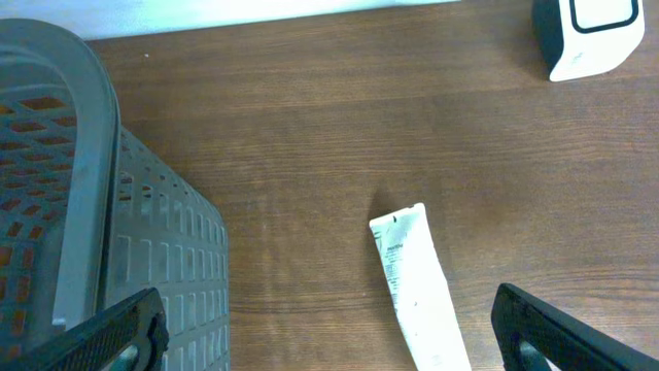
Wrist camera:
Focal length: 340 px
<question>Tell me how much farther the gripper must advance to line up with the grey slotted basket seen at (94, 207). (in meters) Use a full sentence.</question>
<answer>The approach depth from the fingertips to the grey slotted basket seen at (94, 207) is about 0.053 meters.</answer>
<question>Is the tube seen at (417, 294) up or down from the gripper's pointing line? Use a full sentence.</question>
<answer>In the gripper's own frame, pointing straight at the tube seen at (417, 294) requires the gripper to move down.</answer>
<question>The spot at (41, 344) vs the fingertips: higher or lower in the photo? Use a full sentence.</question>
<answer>In the photo, the spot at (41, 344) appears lower than the fingertips.</answer>
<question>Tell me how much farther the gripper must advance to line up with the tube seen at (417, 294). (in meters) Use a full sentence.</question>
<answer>The approach depth from the fingertips to the tube seen at (417, 294) is about 0.197 meters.</answer>
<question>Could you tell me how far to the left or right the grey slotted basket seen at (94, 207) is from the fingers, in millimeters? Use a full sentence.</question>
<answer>Centering the tool tip on the grey slotted basket seen at (94, 207) calls for a sideways translation of 101 millimeters to the left.</answer>
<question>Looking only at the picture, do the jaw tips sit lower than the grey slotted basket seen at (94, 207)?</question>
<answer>Yes.</answer>
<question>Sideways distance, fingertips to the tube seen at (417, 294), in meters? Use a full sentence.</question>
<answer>Taken left-right from the claw, the tube seen at (417, 294) is located 0.092 meters to the right.</answer>
